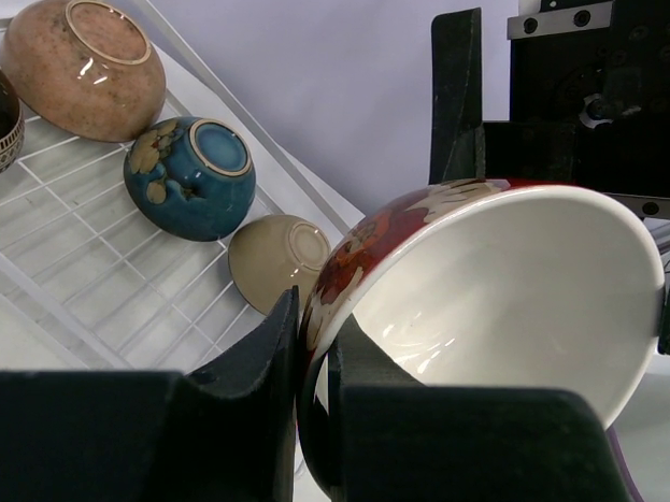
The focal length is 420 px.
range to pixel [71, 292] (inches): 14
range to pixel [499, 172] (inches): 8
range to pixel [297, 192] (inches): 24
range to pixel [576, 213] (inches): 5
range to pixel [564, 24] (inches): 7
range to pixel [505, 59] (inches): 20
